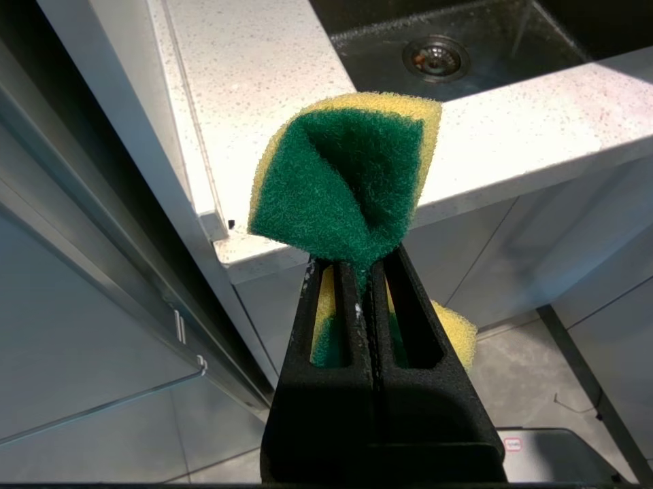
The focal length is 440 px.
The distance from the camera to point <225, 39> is 451 millimetres.
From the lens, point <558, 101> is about 418 millimetres away.
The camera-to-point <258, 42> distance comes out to 448 millimetres.
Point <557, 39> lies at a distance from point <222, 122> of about 699 millimetres.
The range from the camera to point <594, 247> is 754 millimetres.
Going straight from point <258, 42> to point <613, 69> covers 353 millimetres.
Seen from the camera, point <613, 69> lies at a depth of 440 millimetres.
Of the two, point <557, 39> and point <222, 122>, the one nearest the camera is point <222, 122>.
